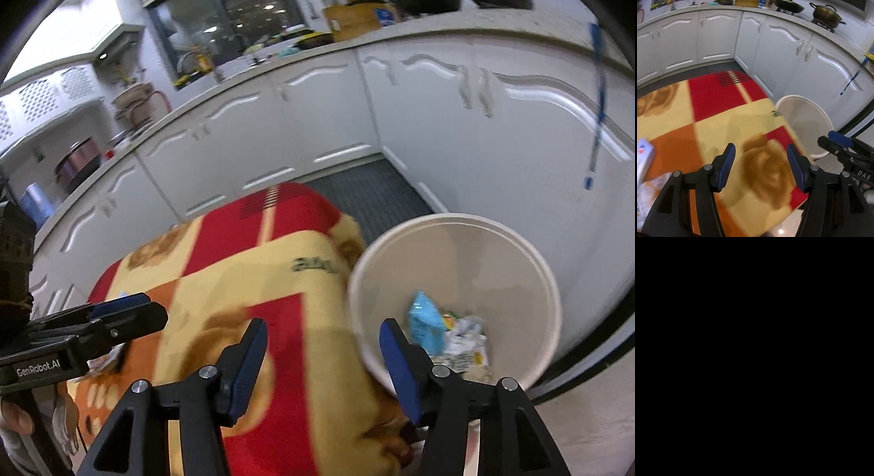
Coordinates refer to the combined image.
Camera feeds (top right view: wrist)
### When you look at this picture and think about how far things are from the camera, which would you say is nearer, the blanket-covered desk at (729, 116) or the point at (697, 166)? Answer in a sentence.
Between the point at (697, 166) and the blanket-covered desk at (729, 116), the nearer to the camera turns out to be the point at (697, 166).

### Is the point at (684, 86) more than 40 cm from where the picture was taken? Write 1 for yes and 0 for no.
0

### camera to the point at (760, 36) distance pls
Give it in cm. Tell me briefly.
The point at (760, 36) sits 75.4 cm from the camera.

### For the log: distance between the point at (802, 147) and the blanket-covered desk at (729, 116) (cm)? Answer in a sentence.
Taking depth into account, the point at (802, 147) and the blanket-covered desk at (729, 116) are 16.7 cm apart.

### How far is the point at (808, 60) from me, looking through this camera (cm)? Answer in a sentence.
Measured from the camera, the point at (808, 60) is 51.1 cm away.

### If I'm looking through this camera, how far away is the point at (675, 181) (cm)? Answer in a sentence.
The camera is separated from the point at (675, 181) by 5.6 cm.

